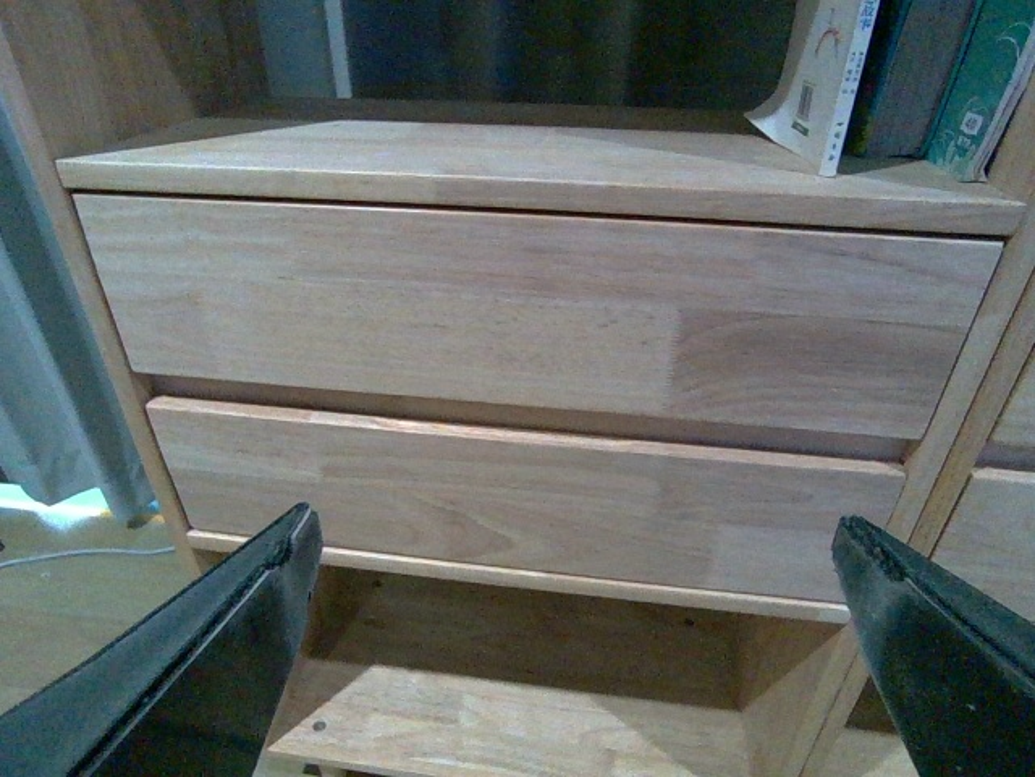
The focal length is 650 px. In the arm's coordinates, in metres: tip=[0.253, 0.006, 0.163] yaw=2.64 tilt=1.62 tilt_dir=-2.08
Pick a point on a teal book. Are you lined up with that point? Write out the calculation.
Teal book: at (980, 91)
Going straight down, the gripper lands at: (565, 636)
Offset right in the image ≈ 0.255 m
Offset up in the image ≈ 0.320 m
Image right, in the arm's axes = (cos(yaw), sin(yaw)) = (cos(2.64), sin(2.64)) = (-0.877, 0.481)
Image up, in the arm's axes = (-sin(yaw), cos(yaw)) = (-0.481, -0.877)
Move = offset right × image right + offset up × image up = 0.255 × (-0.877, 0.481) + 0.320 × (-0.481, -0.877) = (-0.378, -0.158) m
Target = tip + move = (0.253, 0.006) + (-0.378, -0.158) = (-0.125, -0.152) m
Length of the move = √((-0.378)² + (-0.158)²) = 0.410 m
Lined up (within 0.02 m)? 0.410 ≥ 0.02, so no
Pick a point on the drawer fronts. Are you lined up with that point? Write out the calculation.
Drawer fronts: at (534, 308)
Going straight down, the gripper lands at: (565, 636)
Offset right in the image ≈ 0.004 m
Offset up in the image ≈ 0.298 m
Image right, in the arm's axes = (cos(yaw), sin(yaw)) = (cos(2.64), sin(2.64)) = (-0.877, 0.481)
Image up, in the arm's axes = (-sin(yaw), cos(yaw)) = (-0.481, -0.877)
Move = offset right × image right + offset up × image up = 0.004 × (-0.877, 0.481) + 0.298 × (-0.481, -0.877) = (-0.147, -0.259) m
Target = tip + move = (0.253, 0.006) + (-0.147, -0.259) = (0.106, -0.253) m
Length of the move = √((-0.147)² + (-0.259)²) = 0.298 m
Lined up (within 0.02 m)? 0.298 ≥ 0.02, so no
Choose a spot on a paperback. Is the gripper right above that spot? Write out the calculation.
Paperback: at (822, 84)
Going straight down, the gripper lands at: (565, 636)
Offset right in the image ≈ 0.174 m
Offset up in the image ≈ 0.343 m
Image right, in the arm's axes = (cos(yaw), sin(yaw)) = (cos(2.64), sin(2.64)) = (-0.877, 0.481)
Image up, in the arm's axes = (-sin(yaw), cos(yaw)) = (-0.481, -0.877)
Move = offset right × image right + offset up × image up = 0.174 × (-0.877, 0.481) + 0.343 × (-0.481, -0.877) = (-0.318, -0.217) m
Target = tip + move = (0.253, 0.006) + (-0.318, -0.217) = (-0.065, -0.211) m
Length of the move = √((-0.318)² + (-0.217)²) = 0.385 m
Lined up (within 0.02 m)? 0.385 ≥ 0.02, so no
